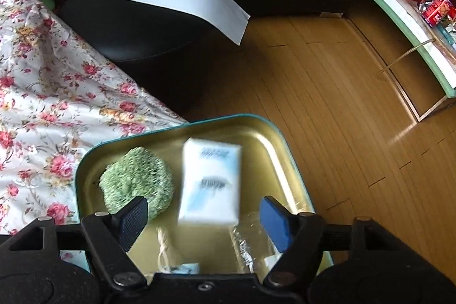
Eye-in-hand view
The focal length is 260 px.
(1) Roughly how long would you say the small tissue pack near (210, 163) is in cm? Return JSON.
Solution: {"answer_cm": 7.4}
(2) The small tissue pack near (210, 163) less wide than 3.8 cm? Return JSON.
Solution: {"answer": false}
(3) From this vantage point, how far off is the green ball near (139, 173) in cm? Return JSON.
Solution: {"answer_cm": 19.8}
